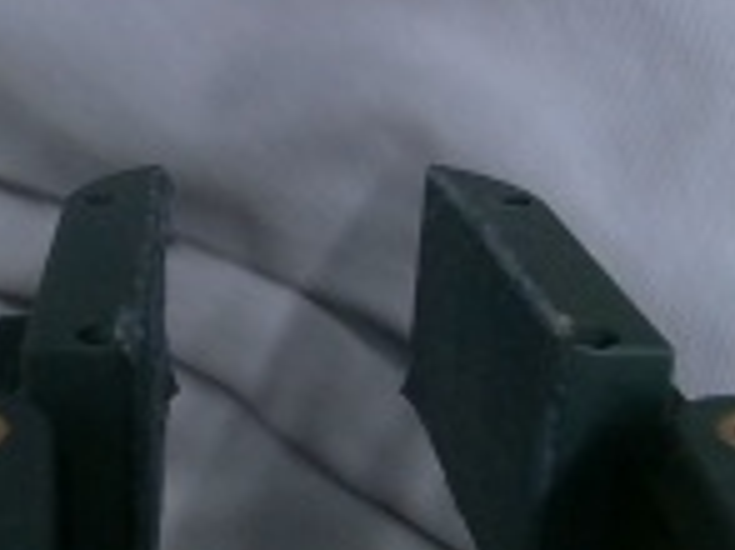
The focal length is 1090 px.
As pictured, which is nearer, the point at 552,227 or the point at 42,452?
the point at 42,452

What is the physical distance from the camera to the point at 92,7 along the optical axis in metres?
0.143

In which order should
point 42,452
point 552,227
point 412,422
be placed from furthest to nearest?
point 412,422 → point 552,227 → point 42,452

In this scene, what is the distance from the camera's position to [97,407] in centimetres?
7.4

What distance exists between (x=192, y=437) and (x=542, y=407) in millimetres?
61

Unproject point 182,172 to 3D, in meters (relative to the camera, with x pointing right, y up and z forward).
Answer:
(-0.025, 0.014, 0.141)

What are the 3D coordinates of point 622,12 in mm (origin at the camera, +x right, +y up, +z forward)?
(34, 36, 151)

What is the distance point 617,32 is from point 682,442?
0.292 feet

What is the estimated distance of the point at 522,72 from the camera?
0.150 meters

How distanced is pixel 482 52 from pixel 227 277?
0.047 metres

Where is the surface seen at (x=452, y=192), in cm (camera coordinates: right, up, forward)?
(0.8, 0.8, 10.4)

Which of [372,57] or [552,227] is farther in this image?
[372,57]

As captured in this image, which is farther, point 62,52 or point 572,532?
point 62,52

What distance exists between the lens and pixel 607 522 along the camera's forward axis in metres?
0.081

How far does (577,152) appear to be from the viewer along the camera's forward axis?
0.148 meters

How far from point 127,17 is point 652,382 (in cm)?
9.4

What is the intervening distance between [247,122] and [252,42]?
0.013 meters

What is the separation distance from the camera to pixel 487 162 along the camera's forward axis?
145mm

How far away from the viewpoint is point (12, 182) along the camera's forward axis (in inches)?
5.59

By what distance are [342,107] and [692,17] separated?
0.049 meters

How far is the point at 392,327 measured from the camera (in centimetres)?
13.6

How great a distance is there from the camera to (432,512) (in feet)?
0.409

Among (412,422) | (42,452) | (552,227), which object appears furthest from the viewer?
(412,422)
